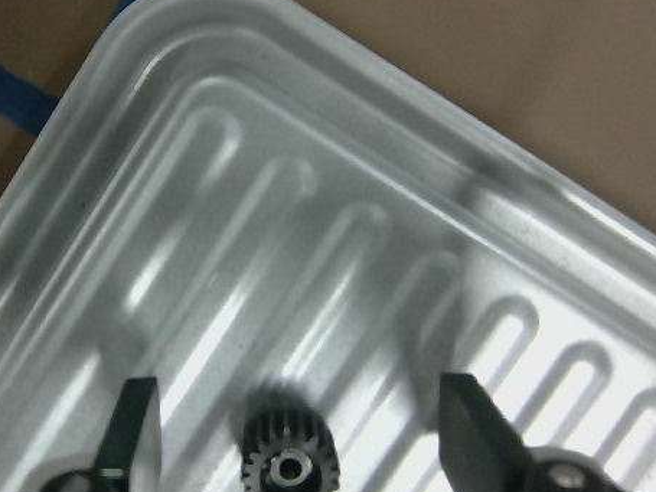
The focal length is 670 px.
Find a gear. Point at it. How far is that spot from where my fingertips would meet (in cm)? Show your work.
Where the fingertips would meet: at (297, 407), depth: about 16.0 cm
Gear: at (291, 469), depth: about 14.7 cm
Ahead = object depth - fingertip depth = 14.7 - 16.0 = -1.3 cm
Right of the fingertips: about -0.2 cm
Down from the fingertips: about 0.9 cm
Total distance = sqrt(ahead^2 + right^2 + down^2) = sqrt((-1.3)^2 + (-0.2)^2 + 0.9^2) = 1.6 cm
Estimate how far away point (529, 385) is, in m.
0.152
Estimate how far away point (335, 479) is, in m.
0.143
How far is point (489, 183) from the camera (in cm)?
14.7
